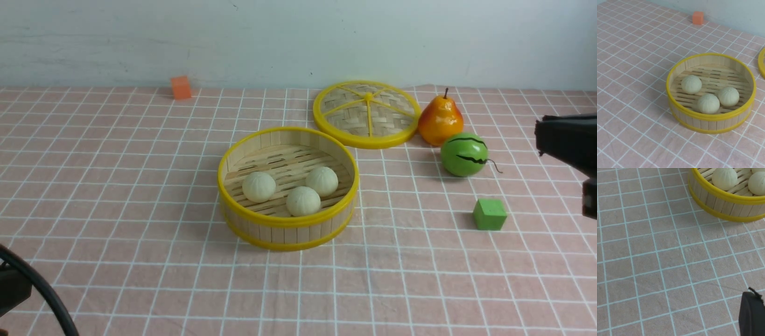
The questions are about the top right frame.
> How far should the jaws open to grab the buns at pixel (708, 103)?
roughly 2.0 inches
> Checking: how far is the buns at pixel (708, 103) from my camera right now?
roughly 18.1 inches
